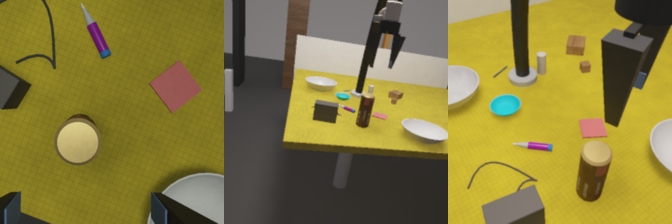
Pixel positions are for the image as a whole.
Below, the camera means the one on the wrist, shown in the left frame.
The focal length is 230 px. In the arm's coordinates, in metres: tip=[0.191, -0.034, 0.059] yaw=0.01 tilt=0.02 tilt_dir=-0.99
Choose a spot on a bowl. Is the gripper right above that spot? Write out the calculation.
Bowl: pixel (206, 196)
Going straight down, the gripper lands at: (85, 161)
Gap right in the image ≈ 0.205 m
Gap up in the image ≈ -0.090 m
Image right, in the arm's axes = (cos(yaw), sin(yaw)) = (cos(0.01), sin(0.01)) = (1.000, 0.010)
Image up, in the arm's axes = (-sin(yaw), cos(yaw)) = (-0.010, 1.000)
Move = gap right × image right + gap up × image up = 0.205 × (1.000, 0.010) + (-0.090) × (-0.010, 1.000) = (0.206, -0.088) m
Target = tip + move = (0.191, -0.034) + (0.206, -0.088) = (0.397, -0.122) m
Length of the move = √(0.206² + (-0.088)²) = 0.224 m
Lined up (within 0.02 m)? 0.224 ≥ 0.02, so no
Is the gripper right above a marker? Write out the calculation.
Marker: pixel (96, 34)
Going straight down, the gripper lands at: (85, 161)
Gap right in the image ≈ 0.017 m
Gap up in the image ≈ 0.174 m
Image right, in the arm's axes = (cos(yaw), sin(yaw)) = (cos(0.01), sin(0.01)) = (1.000, 0.010)
Image up, in the arm's axes = (-sin(yaw), cos(yaw)) = (-0.010, 1.000)
Move = gap right × image right + gap up × image up = 0.017 × (1.000, 0.010) + 0.174 × (-0.010, 1.000) = (0.015, 0.174) m
Target = tip + move = (0.191, -0.034) + (0.015, 0.174) = (0.206, 0.140) m
Length of the move = √(0.015² + 0.174²) = 0.175 m
Lined up (within 0.02 m)? 0.175 ≥ 0.02, so no
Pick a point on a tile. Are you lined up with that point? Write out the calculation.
Tile: pixel (175, 86)
Going straight down, the gripper lands at: (85, 161)
Gap right in the image ≈ 0.150 m
Gap up in the image ≈ 0.095 m
Image right, in the arm's axes = (cos(yaw), sin(yaw)) = (cos(0.01), sin(0.01)) = (1.000, 0.010)
Image up, in the arm's axes = (-sin(yaw), cos(yaw)) = (-0.010, 1.000)
Move = gap right × image right + gap up × image up = 0.150 × (1.000, 0.010) + 0.095 × (-0.010, 1.000) = (0.149, 0.097) m
Target = tip + move = (0.191, -0.034) + (0.149, 0.097) = (0.340, 0.063) m
Length of the move = √(0.149² + 0.097²) = 0.178 m
Lined up (within 0.02 m)? 0.178 ≥ 0.02, so no
